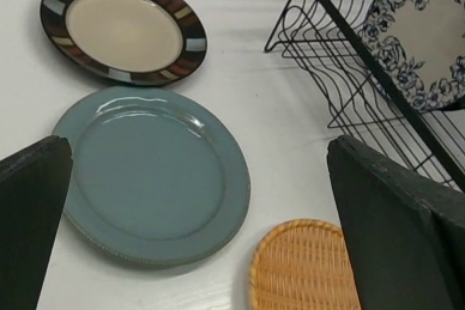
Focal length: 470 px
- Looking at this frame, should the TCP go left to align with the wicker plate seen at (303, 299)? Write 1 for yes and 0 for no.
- 0
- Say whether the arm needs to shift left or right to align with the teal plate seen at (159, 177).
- left
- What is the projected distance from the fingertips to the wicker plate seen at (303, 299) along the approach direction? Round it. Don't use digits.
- two inches
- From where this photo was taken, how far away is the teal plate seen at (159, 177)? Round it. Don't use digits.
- twenty inches
